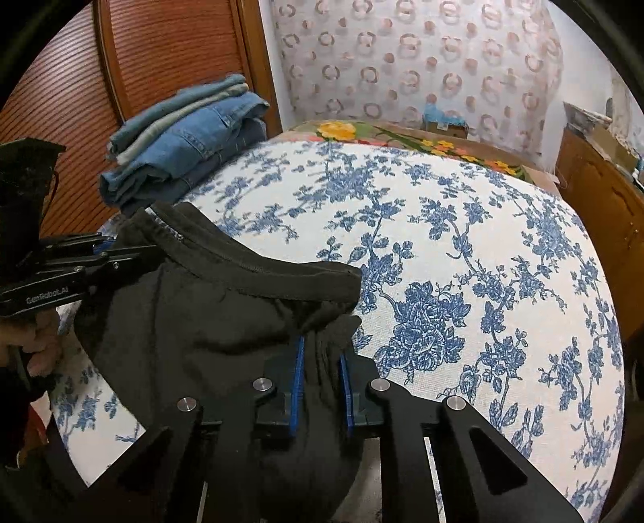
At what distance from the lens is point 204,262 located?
7.01 inches

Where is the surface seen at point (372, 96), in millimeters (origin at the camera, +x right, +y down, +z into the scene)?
(412, -1374, 1540)

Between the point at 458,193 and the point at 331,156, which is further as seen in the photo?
the point at 331,156

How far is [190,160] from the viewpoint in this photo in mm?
263

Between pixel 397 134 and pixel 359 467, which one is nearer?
pixel 359 467

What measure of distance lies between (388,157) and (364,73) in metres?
1.778

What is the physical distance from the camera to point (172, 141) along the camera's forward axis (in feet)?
0.785

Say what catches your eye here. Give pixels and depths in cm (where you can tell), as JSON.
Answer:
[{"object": "wooden slatted door", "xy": [141, 60]}, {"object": "pants", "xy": [209, 318], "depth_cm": 15.4}]

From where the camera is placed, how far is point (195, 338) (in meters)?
0.148

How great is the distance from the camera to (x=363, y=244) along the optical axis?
0.653ft

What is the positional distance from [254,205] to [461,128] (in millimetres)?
1703

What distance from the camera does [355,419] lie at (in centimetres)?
6.8

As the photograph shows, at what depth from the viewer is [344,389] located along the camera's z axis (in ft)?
0.266

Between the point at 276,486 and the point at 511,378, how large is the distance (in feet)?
0.464

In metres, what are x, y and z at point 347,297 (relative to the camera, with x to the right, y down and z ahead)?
(0.019, 0.012, 0.156)

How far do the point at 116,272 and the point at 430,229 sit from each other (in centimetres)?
27.0

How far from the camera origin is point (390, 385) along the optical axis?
79mm
